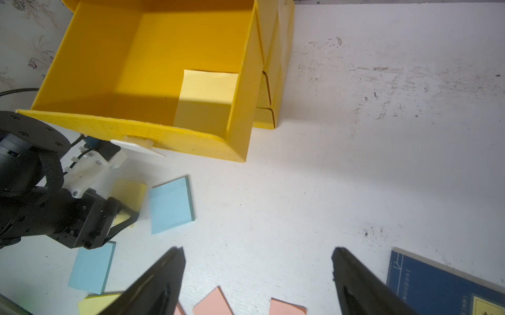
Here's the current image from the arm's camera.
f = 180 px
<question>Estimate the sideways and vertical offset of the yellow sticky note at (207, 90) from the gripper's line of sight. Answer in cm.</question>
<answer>left: 4.9, up: 6.4</answer>
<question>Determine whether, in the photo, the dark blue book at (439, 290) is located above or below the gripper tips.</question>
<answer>below</answer>
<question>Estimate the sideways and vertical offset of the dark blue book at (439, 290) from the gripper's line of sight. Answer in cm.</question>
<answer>right: 23.7, down: 15.7</answer>
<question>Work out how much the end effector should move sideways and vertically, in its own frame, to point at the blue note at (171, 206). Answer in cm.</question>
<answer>left: 15.1, down: 12.9</answer>
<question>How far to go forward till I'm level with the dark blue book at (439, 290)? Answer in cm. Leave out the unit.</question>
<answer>7.0</answer>
